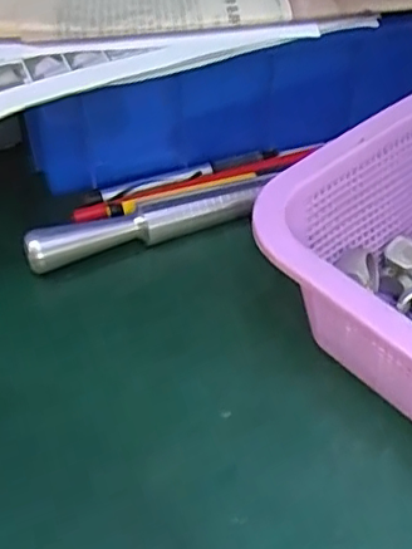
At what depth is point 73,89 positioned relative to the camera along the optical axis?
0.326 metres

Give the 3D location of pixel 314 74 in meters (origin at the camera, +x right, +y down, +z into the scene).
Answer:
(0.061, -0.112, 0.390)

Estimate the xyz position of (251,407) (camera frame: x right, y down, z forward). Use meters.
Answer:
(0.020, 0.058, 0.318)

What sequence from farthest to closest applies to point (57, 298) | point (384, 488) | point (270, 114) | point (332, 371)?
1. point (270, 114)
2. point (57, 298)
3. point (332, 371)
4. point (384, 488)

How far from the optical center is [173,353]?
1.098 feet

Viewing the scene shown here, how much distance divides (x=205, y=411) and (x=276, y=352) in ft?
0.152

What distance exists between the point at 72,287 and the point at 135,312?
0.123 ft

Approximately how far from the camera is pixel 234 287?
361mm

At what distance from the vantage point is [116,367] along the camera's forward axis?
0.325 metres

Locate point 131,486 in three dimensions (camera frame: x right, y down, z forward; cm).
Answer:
(-2.9, 8.3, 28.9)

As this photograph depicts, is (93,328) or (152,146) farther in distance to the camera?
(152,146)

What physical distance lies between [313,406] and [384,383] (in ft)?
0.111

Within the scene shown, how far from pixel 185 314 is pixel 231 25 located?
146 millimetres

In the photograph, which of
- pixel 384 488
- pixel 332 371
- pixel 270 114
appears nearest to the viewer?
pixel 384 488

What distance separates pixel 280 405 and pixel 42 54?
204 mm

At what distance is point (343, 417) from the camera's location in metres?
0.313

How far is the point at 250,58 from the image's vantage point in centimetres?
35.7

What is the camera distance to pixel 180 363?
33.1 centimetres

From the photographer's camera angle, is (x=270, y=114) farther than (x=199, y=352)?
Yes

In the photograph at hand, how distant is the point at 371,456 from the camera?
0.299 metres

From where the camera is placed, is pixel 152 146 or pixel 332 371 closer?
pixel 332 371

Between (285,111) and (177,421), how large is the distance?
19.6cm

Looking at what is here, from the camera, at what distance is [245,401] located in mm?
321
